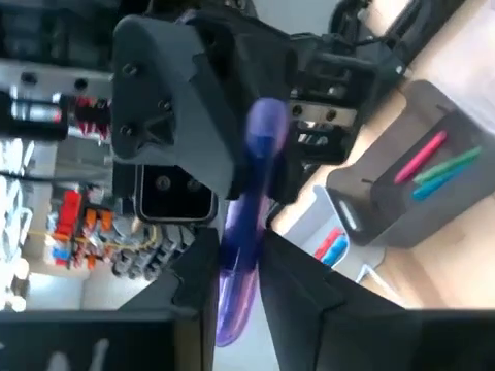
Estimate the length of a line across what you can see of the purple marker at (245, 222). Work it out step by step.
Actual size: about 1.0 cm
Opposite edges: (227, 219), (263, 226)
Size in the image = sqrt((263 - 227)^2 + (226 - 219)^2) = 37 px
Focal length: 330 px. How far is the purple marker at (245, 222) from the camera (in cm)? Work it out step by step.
Depth = focal length * actual size / size in the image = 330 * 1.0 / 37 = 8.9 cm
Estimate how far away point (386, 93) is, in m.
0.53
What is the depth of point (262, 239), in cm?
9.6
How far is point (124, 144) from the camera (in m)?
0.14
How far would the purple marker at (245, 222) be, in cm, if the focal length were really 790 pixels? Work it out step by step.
Depth = focal length * actual size / size in the image = 790 * 1.0 / 37 = 21.4 cm
